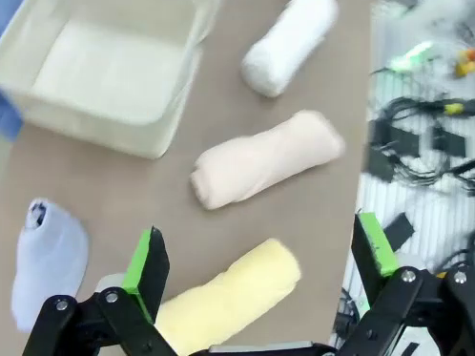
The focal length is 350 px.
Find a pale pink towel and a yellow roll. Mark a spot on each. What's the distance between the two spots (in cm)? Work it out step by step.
Pale pink towel: at (237, 169), depth: about 47.8 cm
Yellow roll: at (211, 312), depth: about 41.4 cm
Offset across the image: about 18.9 cm
Depth offset = 47.8 - 41.4 = 6.4 cm
Straight-line distance = sqrt(offset across the image^2 + depth offset^2) = sqrt(18.9^2 + 6.4^2) = 20.0 cm
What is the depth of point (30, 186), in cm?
49.7
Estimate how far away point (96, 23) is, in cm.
59.9
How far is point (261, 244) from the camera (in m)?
0.479
